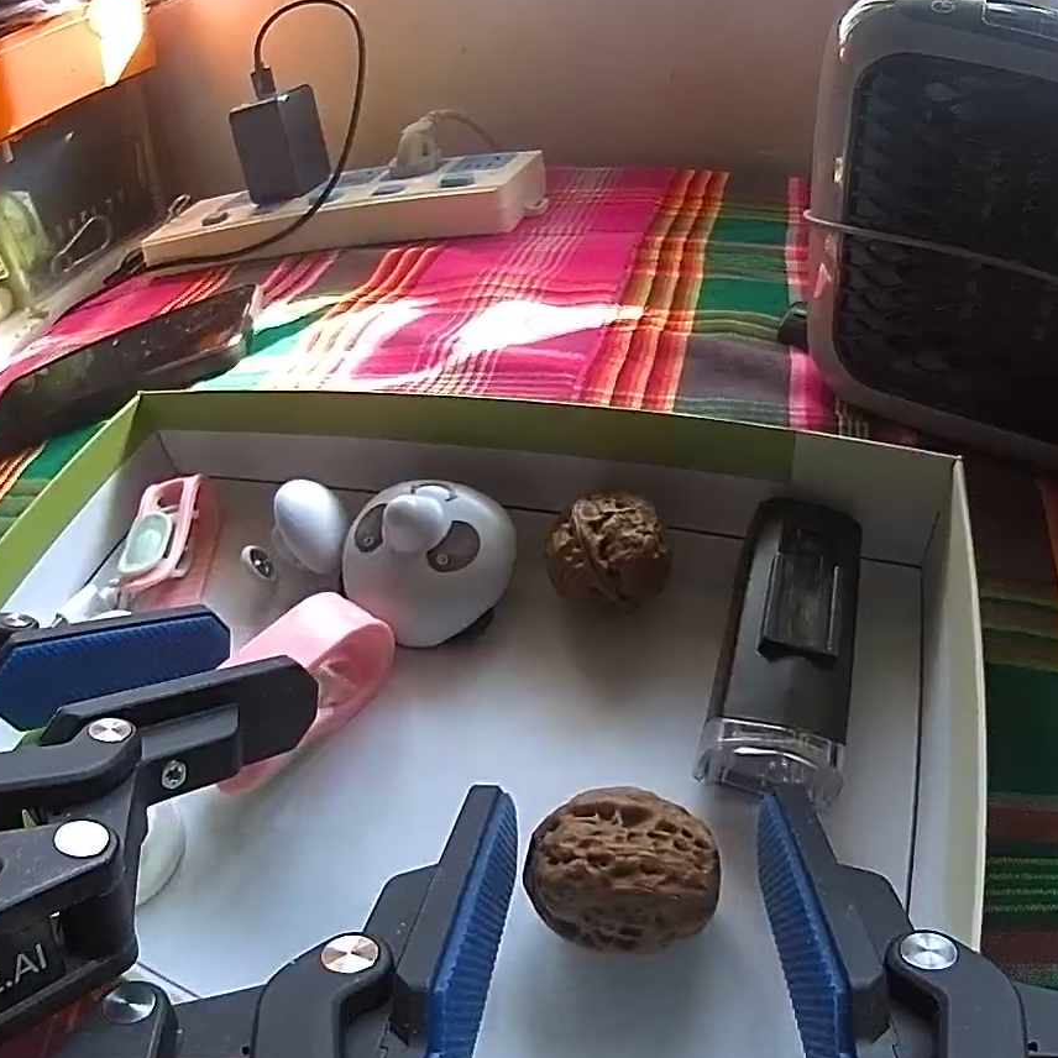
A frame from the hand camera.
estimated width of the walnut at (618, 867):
0.030 m.
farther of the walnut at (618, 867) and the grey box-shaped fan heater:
The grey box-shaped fan heater.
